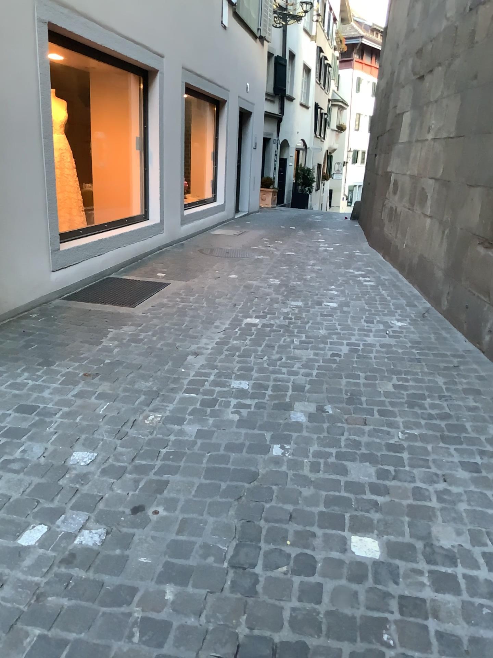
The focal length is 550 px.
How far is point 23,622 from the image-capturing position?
151 cm

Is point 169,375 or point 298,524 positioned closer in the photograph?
point 298,524

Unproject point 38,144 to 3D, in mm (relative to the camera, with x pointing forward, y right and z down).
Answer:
(3865, -1466, -1258)

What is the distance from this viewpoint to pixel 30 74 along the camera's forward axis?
379 cm

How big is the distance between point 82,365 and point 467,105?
11.5 ft

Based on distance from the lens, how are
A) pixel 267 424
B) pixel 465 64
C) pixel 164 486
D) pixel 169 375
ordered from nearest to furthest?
pixel 164 486 → pixel 267 424 → pixel 169 375 → pixel 465 64

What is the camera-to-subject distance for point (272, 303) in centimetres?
462

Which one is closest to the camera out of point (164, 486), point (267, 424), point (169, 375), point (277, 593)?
point (277, 593)

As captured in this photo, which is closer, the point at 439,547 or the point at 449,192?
the point at 439,547

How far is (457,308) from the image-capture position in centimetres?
408

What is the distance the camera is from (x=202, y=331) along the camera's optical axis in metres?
3.87

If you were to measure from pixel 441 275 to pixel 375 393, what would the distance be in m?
1.98

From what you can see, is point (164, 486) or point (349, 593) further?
point (164, 486)

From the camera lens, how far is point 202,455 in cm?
232

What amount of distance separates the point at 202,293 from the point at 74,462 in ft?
9.30

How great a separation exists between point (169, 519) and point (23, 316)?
260 centimetres

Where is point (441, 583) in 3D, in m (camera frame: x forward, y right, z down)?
(1.63, 0.59, 0.78)

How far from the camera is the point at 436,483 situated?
2.11 meters

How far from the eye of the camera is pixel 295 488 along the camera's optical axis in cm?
208

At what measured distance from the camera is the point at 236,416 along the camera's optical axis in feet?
8.73

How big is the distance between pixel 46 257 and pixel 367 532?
324cm

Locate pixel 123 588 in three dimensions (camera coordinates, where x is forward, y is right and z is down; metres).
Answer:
(1.61, -0.36, 0.79)

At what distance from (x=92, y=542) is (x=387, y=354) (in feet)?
7.29
